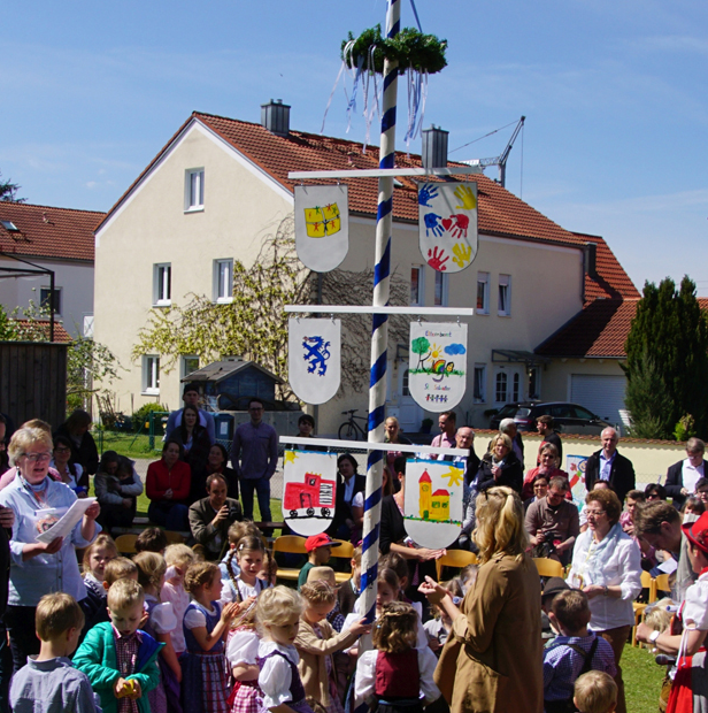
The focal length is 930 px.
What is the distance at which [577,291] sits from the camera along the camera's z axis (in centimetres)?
3531

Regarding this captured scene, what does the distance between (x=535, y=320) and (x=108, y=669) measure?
30.0 meters

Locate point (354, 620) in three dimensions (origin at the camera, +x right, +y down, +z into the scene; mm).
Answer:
(3, 1374, 4829)

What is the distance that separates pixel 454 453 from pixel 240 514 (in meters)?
5.15

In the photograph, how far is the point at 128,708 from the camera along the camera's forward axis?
486 cm

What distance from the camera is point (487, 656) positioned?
14.4 feet

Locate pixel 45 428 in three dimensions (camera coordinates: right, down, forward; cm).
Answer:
(-184, 43, 547)

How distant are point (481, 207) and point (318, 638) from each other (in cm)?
2807

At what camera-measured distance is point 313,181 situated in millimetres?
5120

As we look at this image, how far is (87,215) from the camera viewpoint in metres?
45.7

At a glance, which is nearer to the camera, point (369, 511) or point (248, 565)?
point (369, 511)

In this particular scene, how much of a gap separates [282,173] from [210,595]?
77.0 ft

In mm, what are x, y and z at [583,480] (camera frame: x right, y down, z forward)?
(2621, 1412, 10648)

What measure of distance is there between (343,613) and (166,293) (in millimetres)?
25843

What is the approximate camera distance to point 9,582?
17.1ft

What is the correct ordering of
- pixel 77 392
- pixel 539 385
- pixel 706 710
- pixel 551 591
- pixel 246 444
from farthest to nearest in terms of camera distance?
pixel 539 385, pixel 77 392, pixel 246 444, pixel 551 591, pixel 706 710

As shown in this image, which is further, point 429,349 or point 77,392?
point 77,392

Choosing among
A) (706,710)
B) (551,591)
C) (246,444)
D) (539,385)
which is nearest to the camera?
(706,710)

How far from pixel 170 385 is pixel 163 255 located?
4.31 meters

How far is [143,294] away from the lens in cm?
3093

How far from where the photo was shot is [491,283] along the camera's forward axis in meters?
31.6

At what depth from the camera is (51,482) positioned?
543 cm
